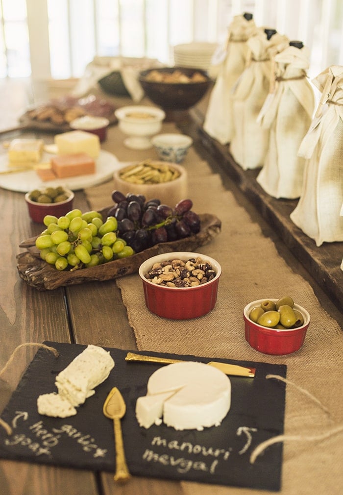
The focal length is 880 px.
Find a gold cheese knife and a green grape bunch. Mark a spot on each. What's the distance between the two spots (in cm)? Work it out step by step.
Gold cheese knife: at (212, 363), depth ≈ 117.5 cm
Green grape bunch: at (81, 240), depth ≈ 139.0 cm
Difference in the image plane ≈ 25.8 cm
Depth difference = 139.0 - 117.5 = 21.5 cm
Straight-line distance = sqrt(difference in the image plane^2 + depth difference^2) = sqrt(25.8^2 + 21.5^2) = 33.6 cm
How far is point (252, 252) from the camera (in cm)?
152.9
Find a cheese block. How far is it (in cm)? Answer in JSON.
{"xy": [186, 397], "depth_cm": 107.4}
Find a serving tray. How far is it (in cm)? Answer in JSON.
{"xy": [110, 268], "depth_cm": 140.4}
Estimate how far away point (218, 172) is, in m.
1.958
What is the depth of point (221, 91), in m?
2.034
